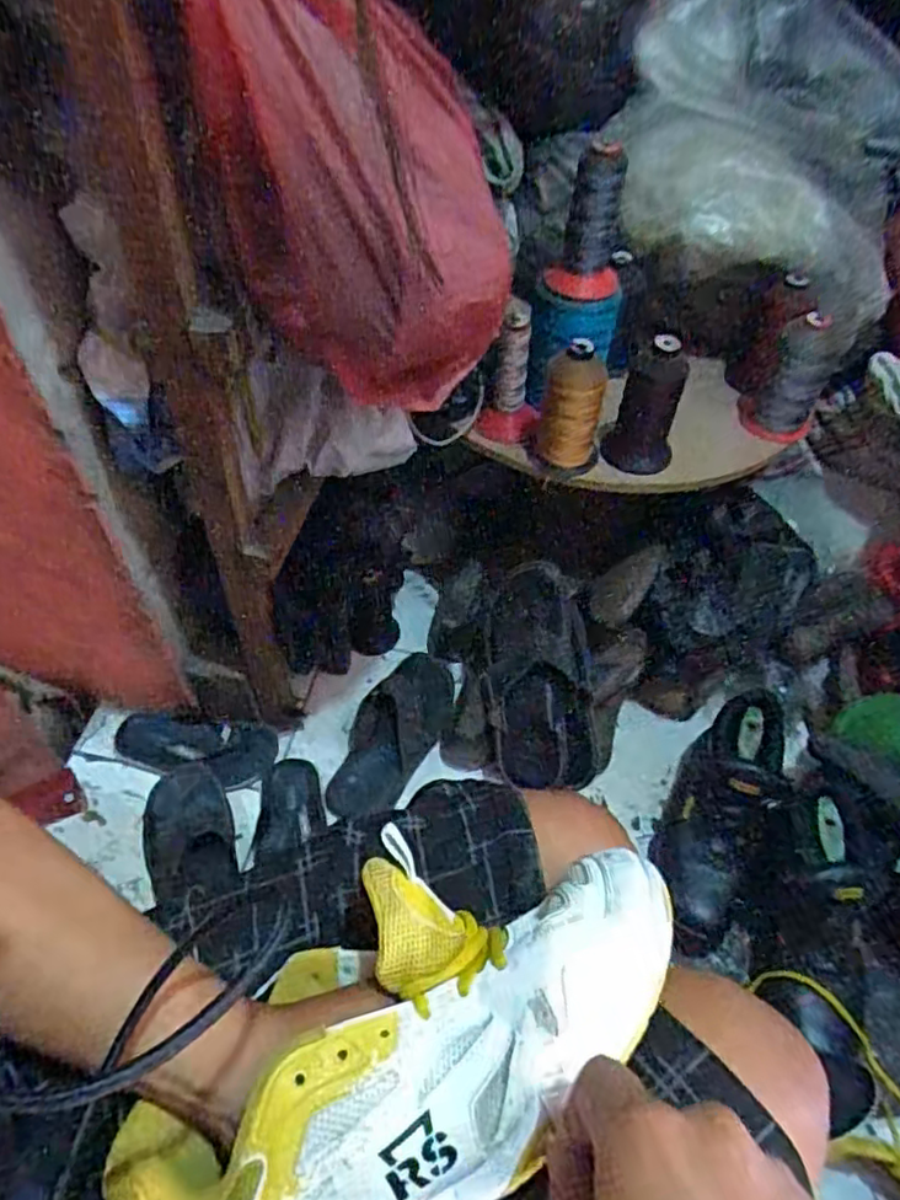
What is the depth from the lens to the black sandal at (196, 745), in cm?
94.2
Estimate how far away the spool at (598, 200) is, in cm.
77.1
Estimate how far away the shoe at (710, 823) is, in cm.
86.7
